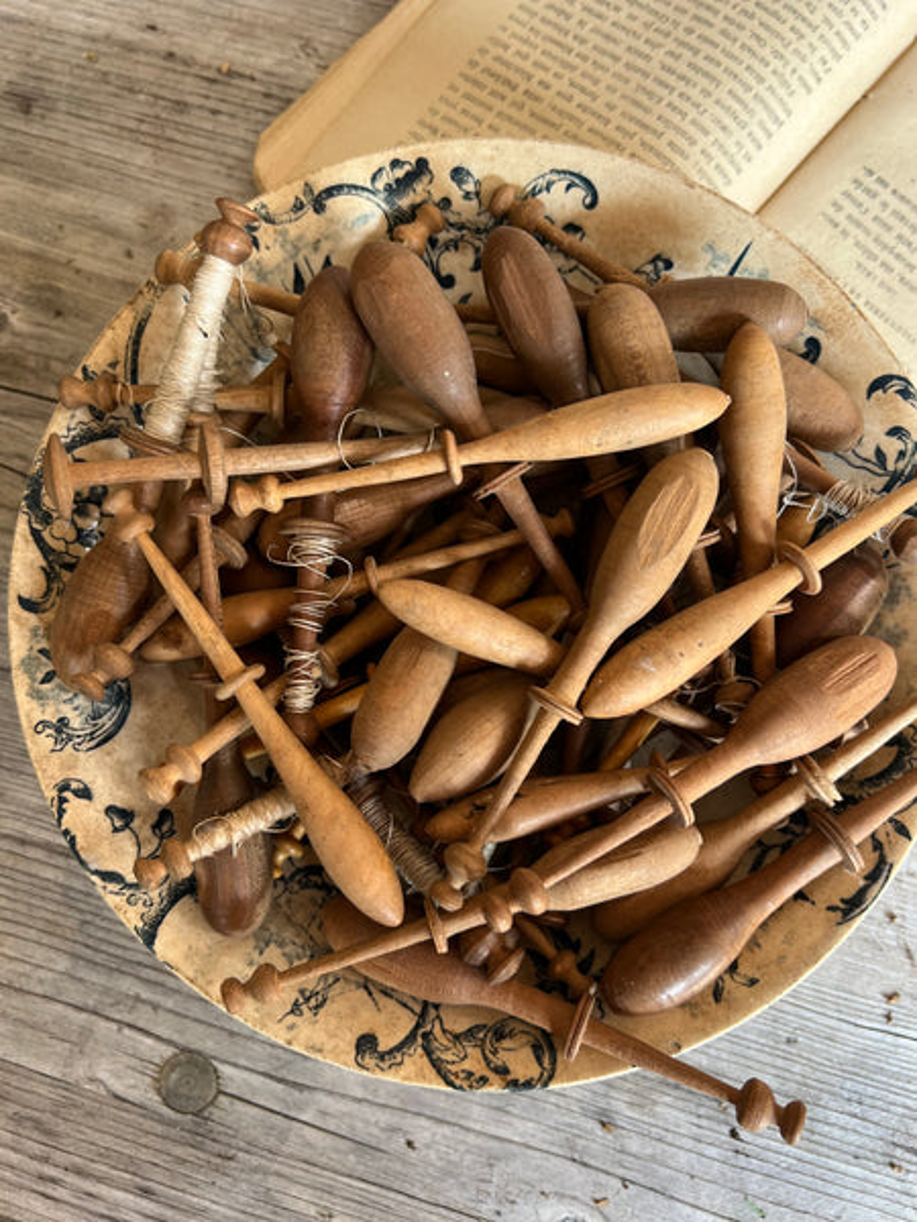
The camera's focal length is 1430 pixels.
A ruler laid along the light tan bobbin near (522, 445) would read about 11.5 cm.
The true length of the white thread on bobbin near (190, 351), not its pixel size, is 4.6 cm.
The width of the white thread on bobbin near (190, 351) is 0.9 cm.
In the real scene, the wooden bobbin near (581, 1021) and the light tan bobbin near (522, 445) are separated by 13.6 cm, point to point.
